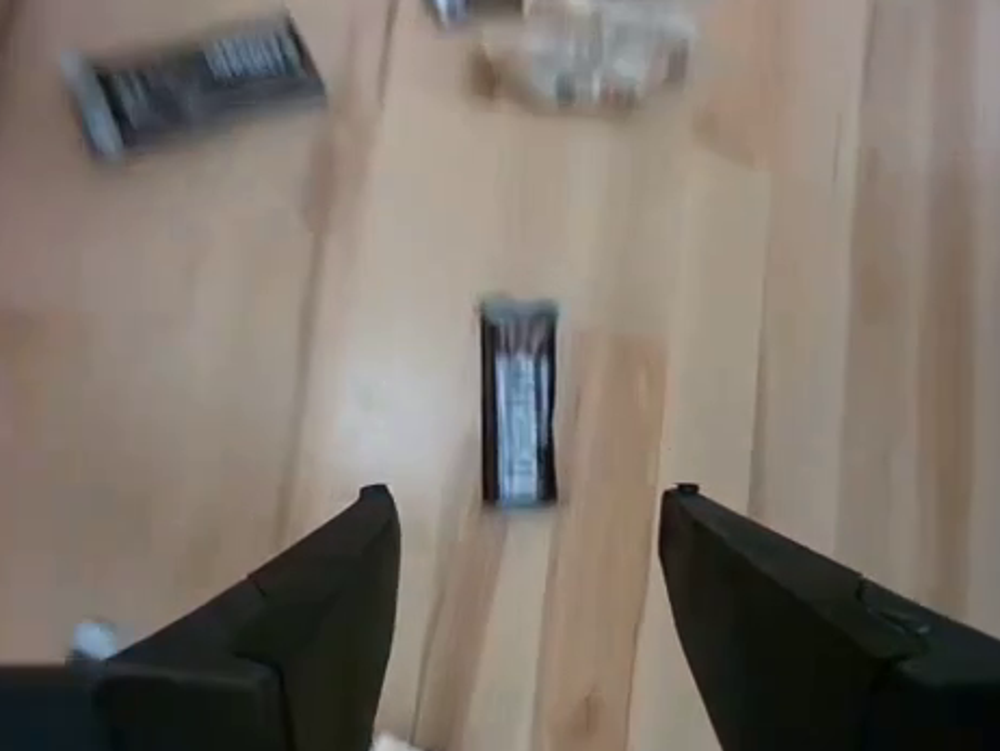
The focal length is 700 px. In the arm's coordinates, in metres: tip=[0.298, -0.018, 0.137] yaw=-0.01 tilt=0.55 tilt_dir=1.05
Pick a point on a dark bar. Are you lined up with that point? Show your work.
Dark bar: at (520, 405)
Where the gripper would land: (381, 502)
Offset right in the picture ≈ 0.051 m
Offset up in the picture ≈ 0.036 m
Picture right, in the arm's axes = (cos(yaw), sin(yaw)) = (cos(-0.01), sin(-0.01)) = (1.000, -0.010)
Picture up, in the arm's axes = (-sin(yaw), cos(yaw)) = (0.010, 1.000)
Move = offset right × picture right + offset up × picture up = 0.051 × (1.000, -0.010) + 0.036 × (0.010, 1.000) = (0.051, 0.035) m
Goal = tip + move = (0.298, -0.018) + (0.051, 0.035) = (0.349, 0.017) m
Length of the move = √(0.051² + 0.035²) = 0.062 m
Lined up (within 0.02 m)? 0.062 ≥ 0.02, so no
